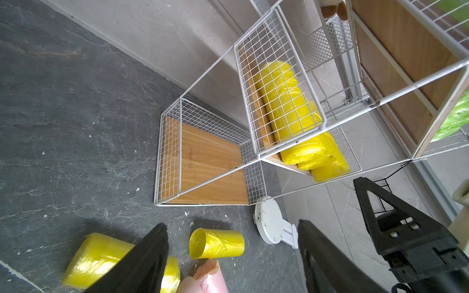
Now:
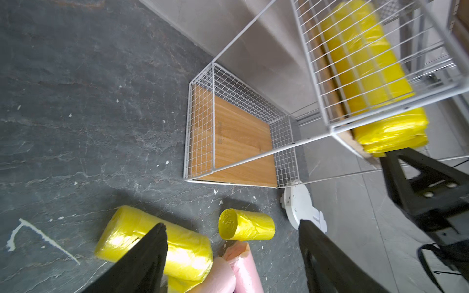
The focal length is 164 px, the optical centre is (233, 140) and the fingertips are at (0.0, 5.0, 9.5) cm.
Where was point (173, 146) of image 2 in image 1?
[144, 174]
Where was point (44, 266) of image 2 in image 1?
out of view
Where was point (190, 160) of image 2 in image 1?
[160, 185]
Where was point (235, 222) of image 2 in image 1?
[204, 240]
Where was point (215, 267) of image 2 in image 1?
[183, 286]
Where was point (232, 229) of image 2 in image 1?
[201, 248]
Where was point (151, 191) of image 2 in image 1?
[121, 218]
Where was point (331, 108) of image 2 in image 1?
[259, 139]
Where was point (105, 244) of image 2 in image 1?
[73, 269]
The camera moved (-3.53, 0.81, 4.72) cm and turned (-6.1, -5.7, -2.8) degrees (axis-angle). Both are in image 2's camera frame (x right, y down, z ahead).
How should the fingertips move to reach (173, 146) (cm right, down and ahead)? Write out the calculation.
Same point in image 1: (144, 174)
Lens distortion: small
Corrected for the turn = (144, 174) rotated by (6.1, 5.7, 2.8) degrees = (164, 151)
Disparity in x = 164 − 173 = -9 px, too small to triangulate
Estimated depth ≈ 29.3 cm
Right of the camera = (x − centre x) × depth / focal length = (173 − 233) × 29.3 / 164 = -10.7 cm
Down from the camera = (y − centre y) × depth / focal length = (146 − 140) × 29.3 / 164 = 1.1 cm
Offset = (right, down, depth) − fingertips = (-10.7, 1.1, 29.3) − (0.0, 5.0, 9.5) = (-10.7, -3.9, 19.8) cm
Between the fingers? no
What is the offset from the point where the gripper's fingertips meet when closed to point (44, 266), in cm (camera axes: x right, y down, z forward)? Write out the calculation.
Same point in image 1: out of view, so can't triangulate
Estimated depth ≈ 16.0 cm
Right of the camera ≈ -18.5 cm
Down from the camera ≈ 11.6 cm
Offset = (right, down, depth) − fingertips = (-18.5, 11.6, 16.0) − (0.0, 5.0, 9.5) = (-18.5, 6.6, 6.5) cm
Between the fingers? no
